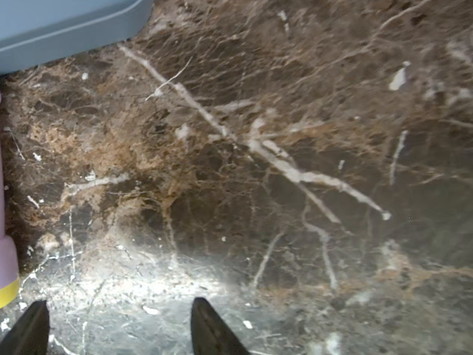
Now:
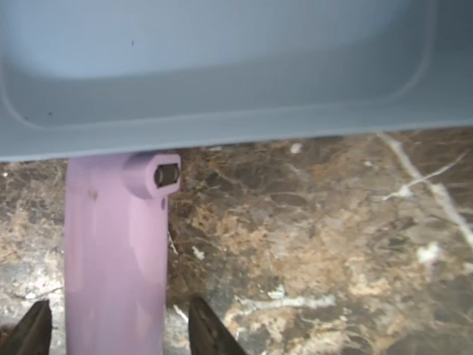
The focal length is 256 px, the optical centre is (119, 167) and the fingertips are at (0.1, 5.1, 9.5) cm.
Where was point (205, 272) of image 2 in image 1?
[43, 169]
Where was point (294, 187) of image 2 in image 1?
[88, 102]
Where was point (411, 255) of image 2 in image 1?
[172, 135]
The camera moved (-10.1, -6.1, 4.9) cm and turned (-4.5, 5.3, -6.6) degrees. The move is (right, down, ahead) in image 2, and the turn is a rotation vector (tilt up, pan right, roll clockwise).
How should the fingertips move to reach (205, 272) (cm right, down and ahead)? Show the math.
Match in image 1: (43, 169)
Lens distortion: small
Corrected for the turn = (43, 169) rotated by (4.5, -5.3, 6.6) degrees = (18, 138)
Parallax in x = 18 − 205 = -187 px
Pixels from centre = 18 − 119 = -101 px
Depth = (focal length × move right − pixels from centre × move ahead) / parallax = (256 × (-10.1) − (-101) × 4.9) / (-187) = (-2585.6 − (-494.9)) / (-187) = -2090.7 / (-187) = 11.2 cm
Right of the camera ≈ 3.8 cm
Down from the camera ≈ 4.3 cm
Offset = (right, down, depth) − fingertips = (3.8, 4.3, 11.2) − (0.1, 5.1, 9.5) = (3.7, -0.8, 1.7) cm
Between the fingers? no
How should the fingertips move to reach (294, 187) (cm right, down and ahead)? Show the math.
Match in image 1: (88, 102)
Lens distortion: small
Corrected for the turn = (88, 102) rotated by (4.5, -5.3, 6.6) degrees = (72, 74)
Parallax in x = 72 − 294 = -222 px
Pixels from centre = 72 − 119 = -47 px
Depth = (focal length × move right − pixels from centre × move ahead) / parallax = (256 × (-10.1) − (-47) × 4.9) / (-222) = (-2585.6 − (-230.3)) / (-222) = -2355.3 / (-222) = 10.6 cm
Right of the camera = (x − centre x) × depth / focal length = (294 − 119) × 10.6 / 256 = 7.2 cm
Down from the camera = (y − centre y) × depth / focal length = (187 − 167) × 10.6 / 256 = 0.8 cm
Offset = (right, down, depth) − fingertips = (7.2, 0.8, 10.6) − (0.1, 5.1, 9.5) = (7.1, -4.3, 1.1) cm
Between the fingers? no
